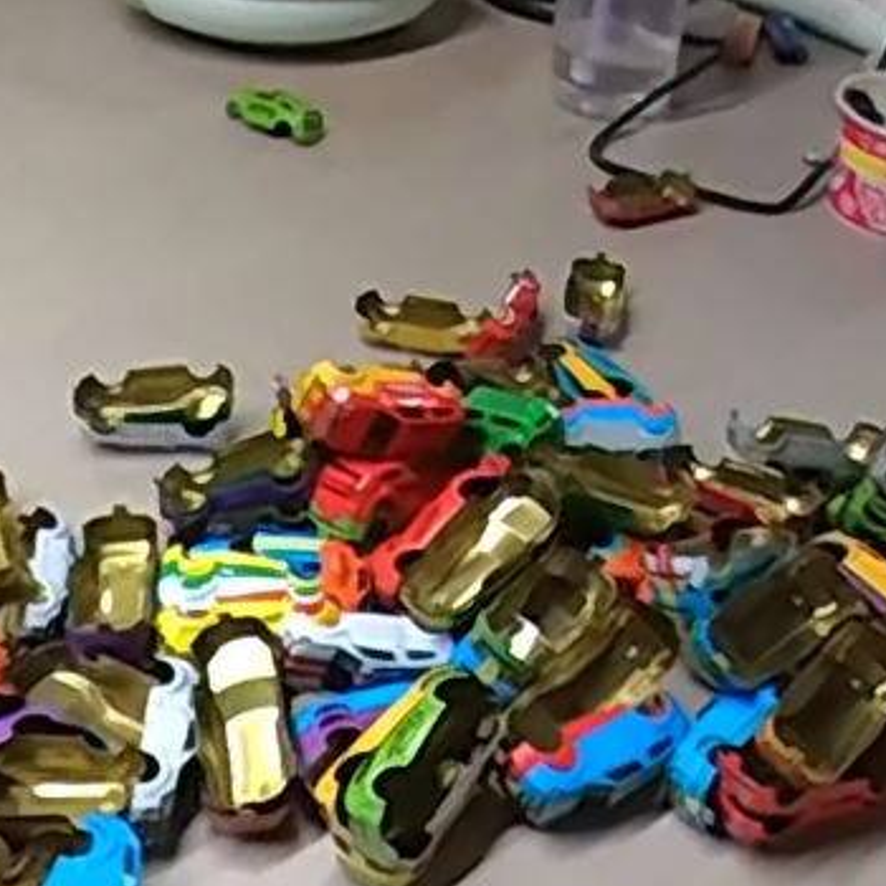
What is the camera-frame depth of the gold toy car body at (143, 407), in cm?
61.0
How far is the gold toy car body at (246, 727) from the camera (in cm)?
46.9
